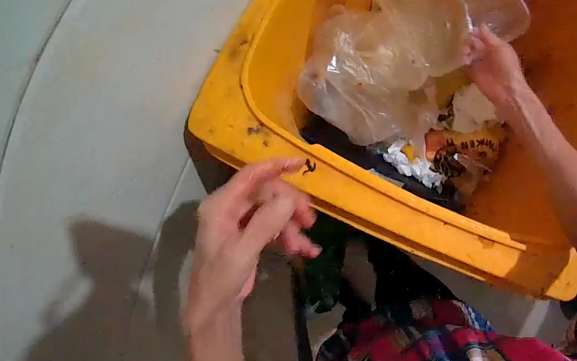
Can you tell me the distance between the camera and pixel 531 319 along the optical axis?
3.556 feet

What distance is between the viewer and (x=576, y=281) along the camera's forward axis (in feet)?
0.969

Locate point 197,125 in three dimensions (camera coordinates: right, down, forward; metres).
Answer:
(-0.114, -0.064, 0.385)

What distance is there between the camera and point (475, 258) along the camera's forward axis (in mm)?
326

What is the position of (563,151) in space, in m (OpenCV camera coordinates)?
(0.308, -0.030, 0.272)

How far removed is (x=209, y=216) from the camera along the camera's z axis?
23.6cm

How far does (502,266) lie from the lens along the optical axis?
1.053 ft

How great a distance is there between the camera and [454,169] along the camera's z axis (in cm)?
73.2

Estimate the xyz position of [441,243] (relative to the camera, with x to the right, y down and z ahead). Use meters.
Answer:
(0.170, 0.074, 0.335)

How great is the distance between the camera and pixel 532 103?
11.96 inches

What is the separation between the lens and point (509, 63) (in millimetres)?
320

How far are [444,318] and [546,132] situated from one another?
312 millimetres

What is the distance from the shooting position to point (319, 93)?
23.39 inches
